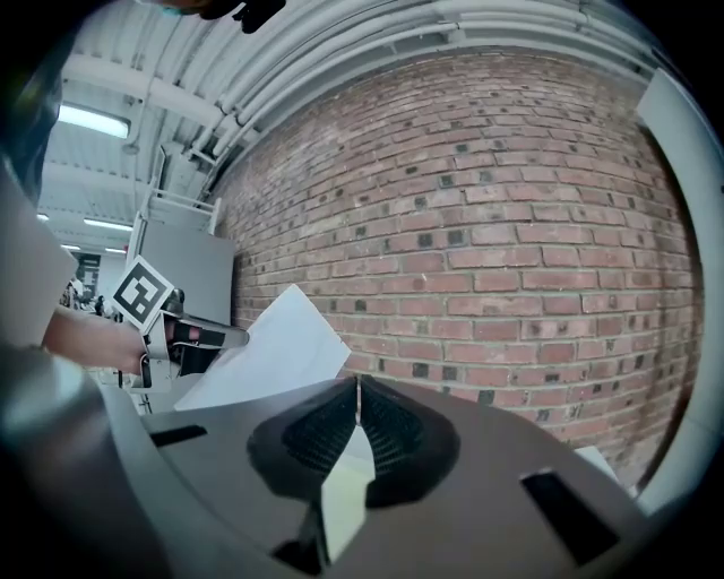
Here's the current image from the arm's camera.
Of the surface at x=477, y=154 and the white sheet seen at x=272, y=352, which lies nearer to the camera? Answer in a sentence.
The white sheet seen at x=272, y=352 is nearer the lens.

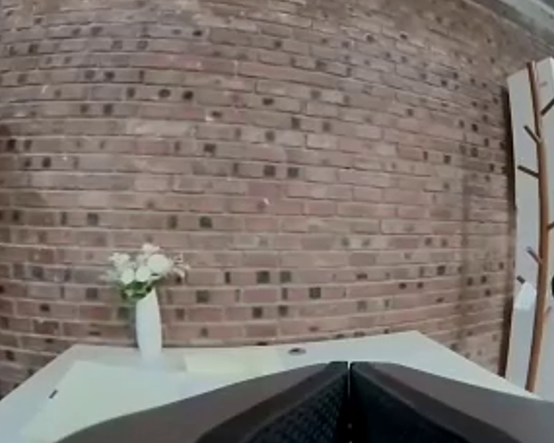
Of the surface at x=403, y=335 and the surface at x=265, y=442, which lies nearer to the camera? Answer in a sentence.
The surface at x=265, y=442 is nearer the lens.

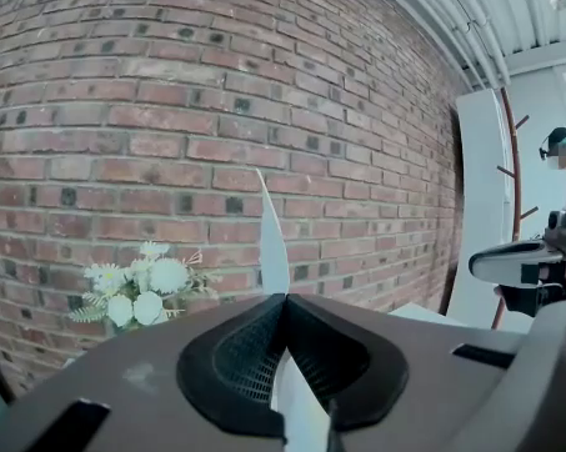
Of the surface at x=350, y=146 and the surface at x=156, y=301, which lies nearer to the camera? Answer in a sentence.
The surface at x=156, y=301 is nearer the lens.

